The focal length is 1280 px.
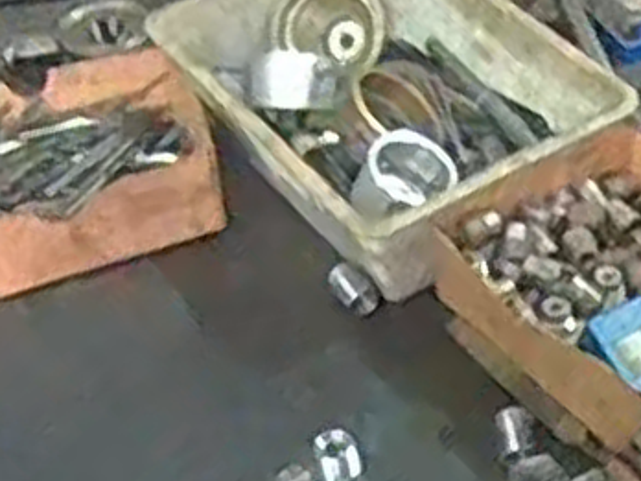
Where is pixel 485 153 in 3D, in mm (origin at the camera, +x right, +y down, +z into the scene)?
(91, -48, 704)

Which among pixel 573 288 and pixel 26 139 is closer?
pixel 573 288

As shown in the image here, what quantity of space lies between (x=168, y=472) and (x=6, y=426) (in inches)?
3.54

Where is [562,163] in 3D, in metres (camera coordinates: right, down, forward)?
(0.129, -0.041, 0.675)

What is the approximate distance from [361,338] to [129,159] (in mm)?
181

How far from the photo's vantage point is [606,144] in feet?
2.211

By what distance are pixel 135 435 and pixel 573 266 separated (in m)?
0.230

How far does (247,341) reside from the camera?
0.661 meters

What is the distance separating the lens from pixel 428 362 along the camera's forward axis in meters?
0.636

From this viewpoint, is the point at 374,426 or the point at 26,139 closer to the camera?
the point at 374,426

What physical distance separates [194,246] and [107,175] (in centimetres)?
6.2

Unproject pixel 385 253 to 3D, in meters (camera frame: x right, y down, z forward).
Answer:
(0.033, 0.006, 0.640)

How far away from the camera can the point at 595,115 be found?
0.671 meters

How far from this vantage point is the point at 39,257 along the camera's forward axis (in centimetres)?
69.1

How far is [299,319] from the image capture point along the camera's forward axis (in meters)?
0.664

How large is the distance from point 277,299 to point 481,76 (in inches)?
7.43

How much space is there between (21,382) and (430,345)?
8.15 inches

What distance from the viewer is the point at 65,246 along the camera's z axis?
691 mm

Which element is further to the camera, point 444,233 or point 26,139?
point 26,139

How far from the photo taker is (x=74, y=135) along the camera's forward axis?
754 mm

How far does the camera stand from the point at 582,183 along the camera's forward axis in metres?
0.671
